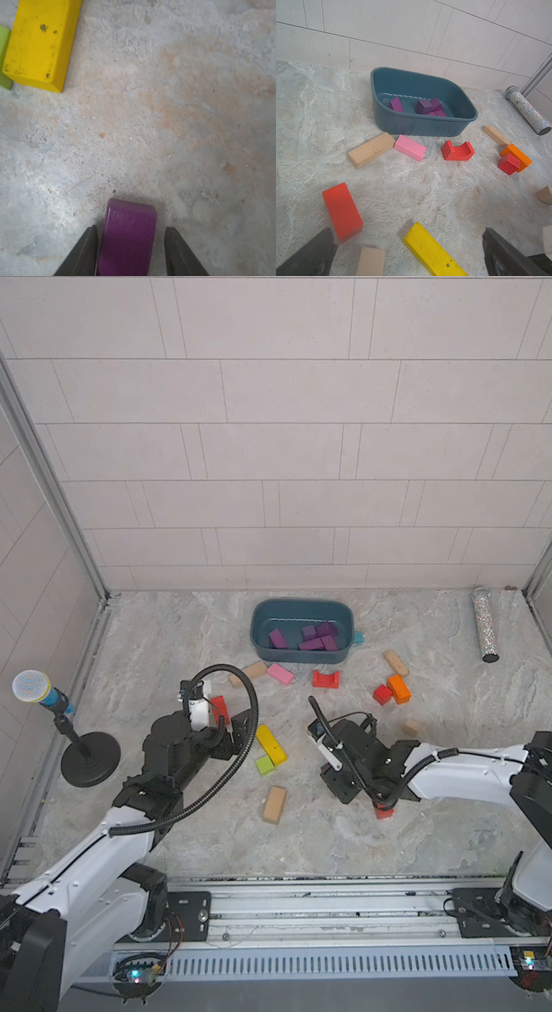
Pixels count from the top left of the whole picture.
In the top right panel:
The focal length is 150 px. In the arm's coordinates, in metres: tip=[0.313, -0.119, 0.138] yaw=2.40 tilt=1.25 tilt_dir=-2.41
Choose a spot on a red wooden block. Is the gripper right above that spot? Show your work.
Red wooden block: at (342, 210)
Spot straight below the gripper: (382, 262)
Gap right in the image: about -0.059 m
Gap up in the image: about 0.049 m
Image right, in the arm's axes = (cos(yaw), sin(yaw)) = (cos(2.40), sin(2.40)) = (-0.737, 0.675)
Image up, in the arm's axes = (-sin(yaw), cos(yaw)) = (-0.675, -0.737)
Move = gap right * image right + gap up * image up = -0.059 * (-0.737, 0.675) + 0.049 * (-0.675, -0.737) = (0.010, -0.076) m
Goal = tip + move = (0.313, -0.119) + (0.010, -0.076) = (0.323, -0.195) m
Length of the move = sqrt(0.010^2 + (-0.076)^2) = 0.077 m
Lined up (within 0.02 m)? 0.077 >= 0.02, so no
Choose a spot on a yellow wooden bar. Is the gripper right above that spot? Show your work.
Yellow wooden bar: at (433, 253)
Spot straight below the gripper: (382, 262)
Gap right in the image: about 0.067 m
Gap up in the image: about 0.013 m
Image right, in the arm's axes = (cos(yaw), sin(yaw)) = (cos(2.40), sin(2.40)) = (-0.737, 0.675)
Image up, in the arm's axes = (-sin(yaw), cos(yaw)) = (-0.675, -0.737)
Move = gap right * image right + gap up * image up = 0.067 * (-0.737, 0.675) + 0.013 * (-0.675, -0.737) = (-0.058, 0.036) m
Goal = tip + move = (0.313, -0.119) + (-0.058, 0.036) = (0.255, -0.083) m
Length of the move = sqrt((-0.058)^2 + 0.036^2) = 0.068 m
Lined up (within 0.02 m)? 0.068 >= 0.02, so no
